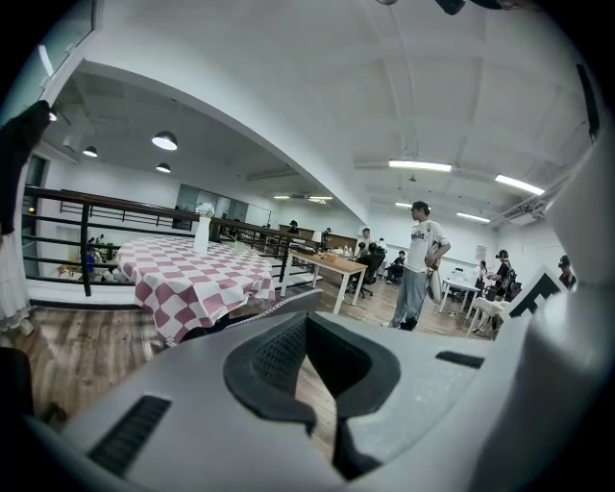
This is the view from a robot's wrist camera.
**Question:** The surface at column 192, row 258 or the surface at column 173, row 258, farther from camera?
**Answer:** The surface at column 192, row 258.

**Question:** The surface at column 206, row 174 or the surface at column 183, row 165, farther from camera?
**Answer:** The surface at column 206, row 174.

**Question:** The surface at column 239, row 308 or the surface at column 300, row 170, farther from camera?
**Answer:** The surface at column 300, row 170.

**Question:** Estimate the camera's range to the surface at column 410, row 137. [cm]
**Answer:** 231 centimeters.

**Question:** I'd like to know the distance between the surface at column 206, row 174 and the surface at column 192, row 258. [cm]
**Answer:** 564 centimeters.

